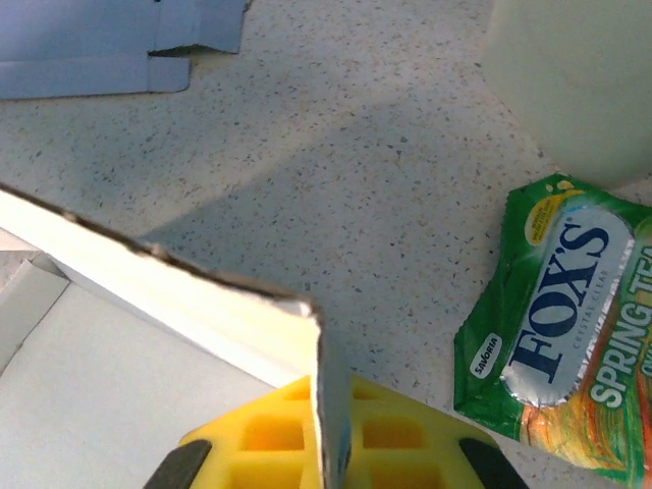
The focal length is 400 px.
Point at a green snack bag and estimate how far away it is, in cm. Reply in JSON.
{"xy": [553, 343], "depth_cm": 17.6}
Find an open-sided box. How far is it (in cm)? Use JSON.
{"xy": [129, 345], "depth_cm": 22.9}
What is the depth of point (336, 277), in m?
0.224
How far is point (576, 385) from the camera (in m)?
0.167
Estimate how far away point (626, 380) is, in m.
0.161
